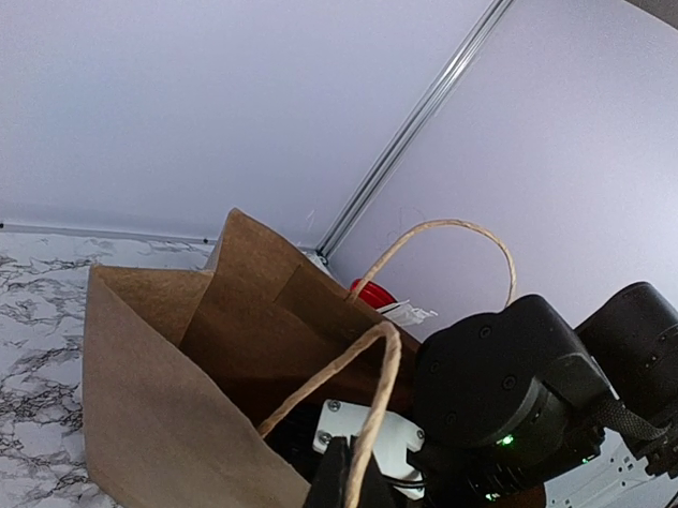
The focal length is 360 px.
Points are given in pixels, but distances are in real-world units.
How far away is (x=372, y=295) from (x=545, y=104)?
526mm

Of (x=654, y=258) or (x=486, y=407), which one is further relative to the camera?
(x=654, y=258)

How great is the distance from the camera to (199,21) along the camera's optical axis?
42.6 centimetres

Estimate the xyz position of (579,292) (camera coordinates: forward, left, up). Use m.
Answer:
(0.567, -0.446, -0.068)

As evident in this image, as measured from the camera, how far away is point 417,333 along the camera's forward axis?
797 millimetres

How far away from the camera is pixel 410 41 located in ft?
2.127

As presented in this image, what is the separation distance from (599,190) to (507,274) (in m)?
0.249

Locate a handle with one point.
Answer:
(385, 382)

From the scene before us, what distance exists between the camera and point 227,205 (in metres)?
0.705

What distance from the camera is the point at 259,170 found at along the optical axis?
69.0 centimetres

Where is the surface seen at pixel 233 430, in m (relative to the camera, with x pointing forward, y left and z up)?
(0.134, 0.044, -0.073)

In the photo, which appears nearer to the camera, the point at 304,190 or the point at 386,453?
the point at 386,453

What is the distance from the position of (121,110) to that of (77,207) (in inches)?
7.34

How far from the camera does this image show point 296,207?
822 mm

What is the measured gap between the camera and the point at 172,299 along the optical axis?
183mm

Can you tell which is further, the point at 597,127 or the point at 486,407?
the point at 597,127

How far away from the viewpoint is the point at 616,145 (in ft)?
1.717

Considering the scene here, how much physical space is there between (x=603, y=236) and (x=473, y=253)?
0.892 ft
